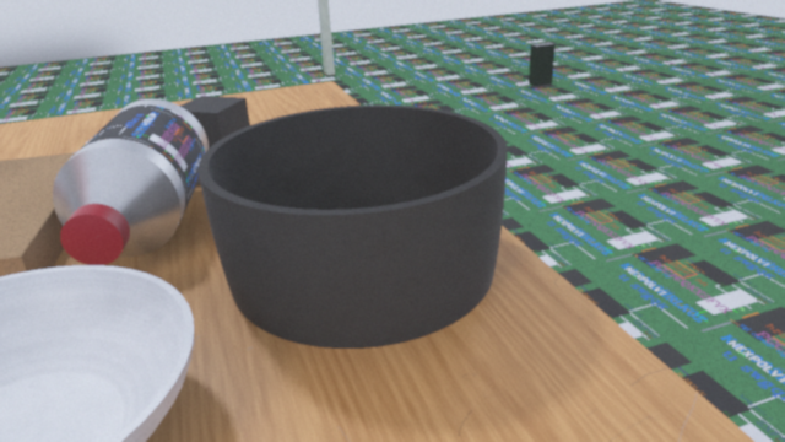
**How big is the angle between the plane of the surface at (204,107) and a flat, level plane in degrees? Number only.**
2

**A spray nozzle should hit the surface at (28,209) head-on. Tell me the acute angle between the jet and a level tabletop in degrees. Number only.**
90

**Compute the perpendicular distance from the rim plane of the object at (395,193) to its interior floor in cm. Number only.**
7

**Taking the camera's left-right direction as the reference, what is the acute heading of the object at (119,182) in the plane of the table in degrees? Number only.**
84

